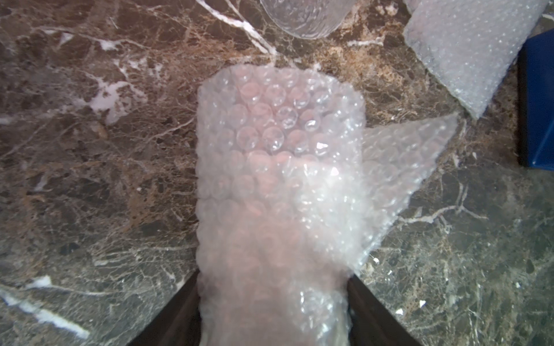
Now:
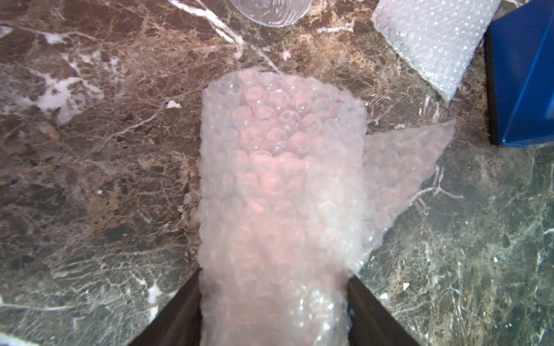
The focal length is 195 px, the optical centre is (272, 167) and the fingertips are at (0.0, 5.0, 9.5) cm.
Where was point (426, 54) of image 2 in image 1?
[456, 71]
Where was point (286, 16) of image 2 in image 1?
[320, 30]
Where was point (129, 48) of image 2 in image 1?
[172, 56]
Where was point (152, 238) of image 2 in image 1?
[183, 235]
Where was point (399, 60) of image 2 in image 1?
[427, 76]
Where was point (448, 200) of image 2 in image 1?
[471, 220]
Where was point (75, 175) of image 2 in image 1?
[118, 172]
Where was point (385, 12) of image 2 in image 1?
[417, 27]
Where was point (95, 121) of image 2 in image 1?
[138, 123]
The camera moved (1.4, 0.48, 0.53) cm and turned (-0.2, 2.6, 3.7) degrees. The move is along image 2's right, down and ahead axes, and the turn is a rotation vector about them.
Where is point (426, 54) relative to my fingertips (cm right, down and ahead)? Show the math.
Match in image 1: (456, 71)
Lens distortion: small
With the camera's turn undone = (456, 71) rotated by (0.2, -2.6, -3.7) degrees = (434, 63)
Parallax in y = 63 - 54 = 9 px, too small to triangulate
Estimated depth ≈ 21.1 cm
Right of the camera ≈ 16.8 cm
Down from the camera ≈ -11.5 cm
From the fingertips = (right, down, depth) - fingertips = (16.8, -11.5, 21.1) - (0.0, 5.0, 9.5) = (16.8, -16.5, 11.6) cm
Would closing now pinch that exact spot? no
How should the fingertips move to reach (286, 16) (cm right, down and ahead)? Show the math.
Match in image 1: (320, 30)
Lens distortion: small
With the camera's turn undone = (320, 30) rotated by (0.2, -2.6, -3.7) degrees = (302, 28)
Parallax in x = 302 - 286 = 16 px
Pixels from centre = 302 - 272 = 30 px
Depth = (focal length × move right - pixels from centre × move ahead) / parallax = (195 × 1.4 - 30 × 0.53) / 16 = (273 - 15.9) / 16 = 257.1 / 16 = 16.1 cm
Right of the camera ≈ 1.2 cm
Down from the camera ≈ -11.7 cm
From the fingertips = (right, down, depth) - fingertips = (1.2, -11.7, 16.1) - (0.0, 5.0, 9.5) = (1.2, -16.7, 6.6) cm
Would closing now pinch that exact spot? no
